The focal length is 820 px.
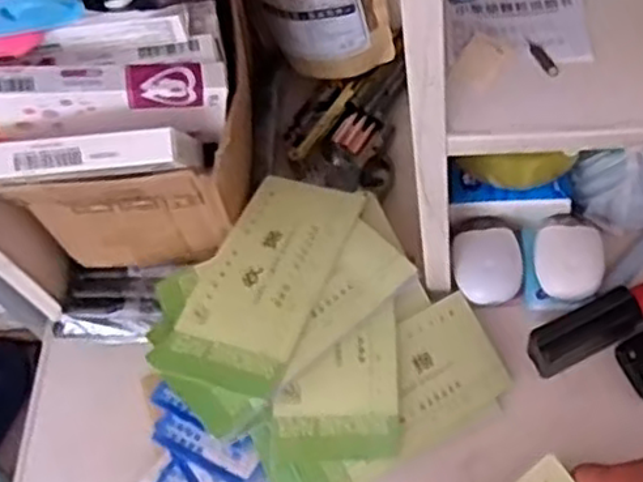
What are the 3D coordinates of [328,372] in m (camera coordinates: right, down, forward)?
(0.007, 0.091, 0.577)

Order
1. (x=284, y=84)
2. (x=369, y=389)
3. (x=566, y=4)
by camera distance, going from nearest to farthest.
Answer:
(x=566, y=4), (x=369, y=389), (x=284, y=84)

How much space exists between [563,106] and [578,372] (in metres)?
0.248

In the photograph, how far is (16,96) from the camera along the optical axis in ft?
1.618

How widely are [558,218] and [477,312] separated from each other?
101mm

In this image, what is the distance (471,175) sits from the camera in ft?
2.076

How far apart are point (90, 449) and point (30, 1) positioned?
34.3 centimetres

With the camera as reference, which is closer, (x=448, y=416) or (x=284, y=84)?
(x=448, y=416)

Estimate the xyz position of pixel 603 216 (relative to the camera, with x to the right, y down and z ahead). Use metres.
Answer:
(0.231, -0.020, 0.648)

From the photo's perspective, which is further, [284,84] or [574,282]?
[284,84]

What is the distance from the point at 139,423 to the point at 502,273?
30.1cm

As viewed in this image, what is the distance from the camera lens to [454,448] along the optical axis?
609mm

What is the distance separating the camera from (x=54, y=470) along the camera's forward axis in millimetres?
649

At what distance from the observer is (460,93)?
0.462 metres

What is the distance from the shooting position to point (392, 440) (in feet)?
1.889

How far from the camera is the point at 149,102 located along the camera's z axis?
20.02 inches

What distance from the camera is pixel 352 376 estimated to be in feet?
1.900

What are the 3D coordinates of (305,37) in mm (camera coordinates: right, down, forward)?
(-12, -173, 705)

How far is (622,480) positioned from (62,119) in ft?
1.337

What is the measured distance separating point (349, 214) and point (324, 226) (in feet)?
0.074

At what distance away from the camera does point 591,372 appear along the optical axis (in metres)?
0.608

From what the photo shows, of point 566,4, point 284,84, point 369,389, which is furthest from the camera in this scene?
point 284,84

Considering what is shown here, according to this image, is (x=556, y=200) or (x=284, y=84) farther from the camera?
(x=284, y=84)
